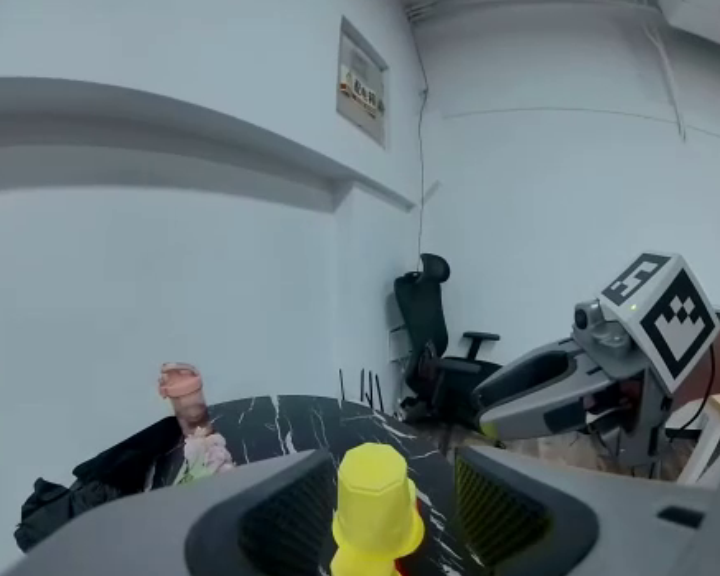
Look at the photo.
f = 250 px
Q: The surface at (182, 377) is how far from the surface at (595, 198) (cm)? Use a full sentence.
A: Taking depth into account, the surface at (595, 198) and the surface at (182, 377) are 200.4 centimeters apart.
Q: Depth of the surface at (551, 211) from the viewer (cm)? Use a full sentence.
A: In this image, the depth of the surface at (551, 211) is roughly 123.1 centimeters.
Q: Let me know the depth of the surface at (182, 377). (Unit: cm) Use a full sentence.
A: Looking through the camera, the surface at (182, 377) is about 46.4 centimeters away.
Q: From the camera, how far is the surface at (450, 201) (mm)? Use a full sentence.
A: Relative to the camera, the surface at (450, 201) sits at a depth of 1535 millimeters.
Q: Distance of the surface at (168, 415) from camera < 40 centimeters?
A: no
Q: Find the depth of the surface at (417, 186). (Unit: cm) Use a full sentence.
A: The distance from the camera to the surface at (417, 186) is 158.8 centimeters.
